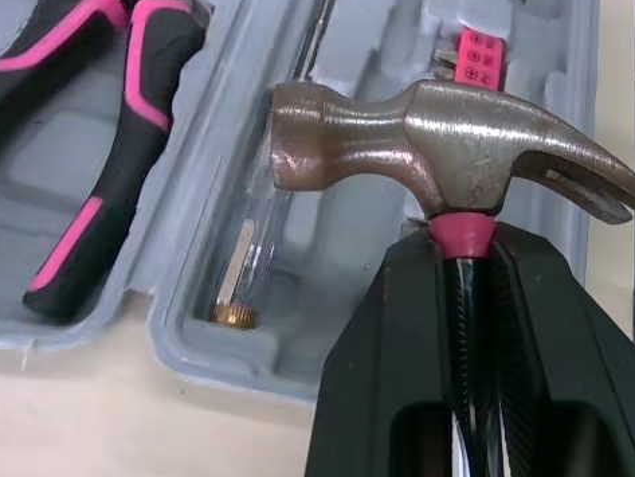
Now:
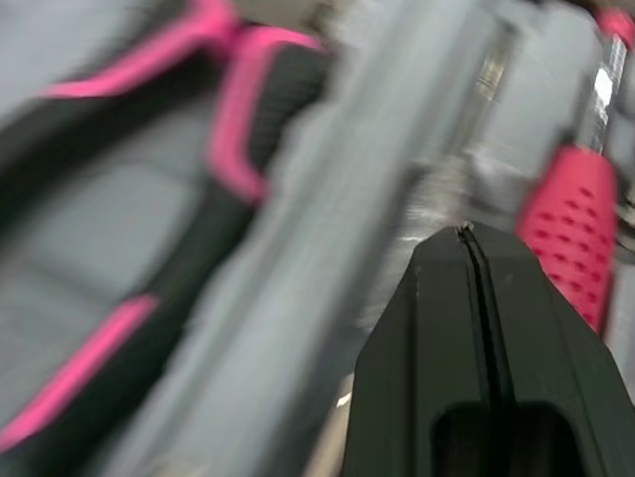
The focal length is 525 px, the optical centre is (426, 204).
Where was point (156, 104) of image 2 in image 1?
[74, 65]
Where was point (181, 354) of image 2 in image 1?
[134, 225]
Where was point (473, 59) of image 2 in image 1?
[308, 5]
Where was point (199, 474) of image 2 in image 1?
[161, 286]
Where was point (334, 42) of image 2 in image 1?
[199, 3]
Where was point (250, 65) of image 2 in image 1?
[140, 29]
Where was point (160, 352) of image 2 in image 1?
[120, 226]
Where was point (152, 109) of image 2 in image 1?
[72, 70]
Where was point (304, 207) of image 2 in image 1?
[198, 125]
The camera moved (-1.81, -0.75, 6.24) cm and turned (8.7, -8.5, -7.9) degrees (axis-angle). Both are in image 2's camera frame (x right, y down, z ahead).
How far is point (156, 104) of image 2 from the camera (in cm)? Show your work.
Match in image 1: (74, 65)
Lens distortion: too large to triangulate
Estimated depth ≈ 11.7 cm
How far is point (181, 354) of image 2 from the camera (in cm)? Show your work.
Match in image 1: (134, 225)
Lens distortion: small
With the camera's turn undone = (134, 225) rotated by (-8.7, 8.5, 7.9) degrees = (221, 268)
Shift in y = 268 - 354 = -86 px
Pixels from centre = 268 - 204 = 64 px
Depth = (focal length × move down - pixels from centre × move ahead) / shift = (525 × (-0.75) - 64 × 6.24) / (-86) = (-393.75 - 399.36) / (-86) = -793.11 / (-86) = 9.2 cm
